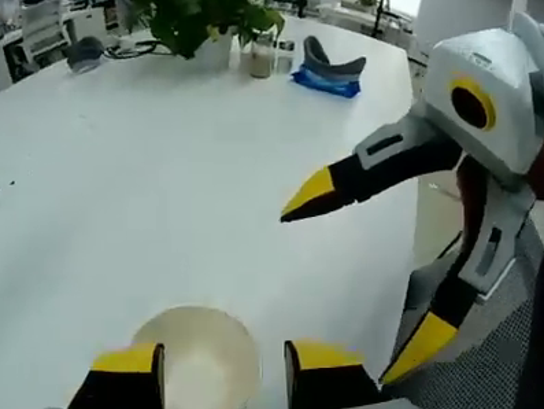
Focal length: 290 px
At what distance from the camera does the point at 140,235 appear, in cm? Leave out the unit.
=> 32.5
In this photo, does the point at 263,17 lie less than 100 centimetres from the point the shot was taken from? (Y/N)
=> Y
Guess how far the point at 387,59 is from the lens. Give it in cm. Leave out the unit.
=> 116.6
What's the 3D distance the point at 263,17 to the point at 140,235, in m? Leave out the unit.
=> 0.598
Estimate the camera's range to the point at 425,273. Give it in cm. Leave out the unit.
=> 33.8
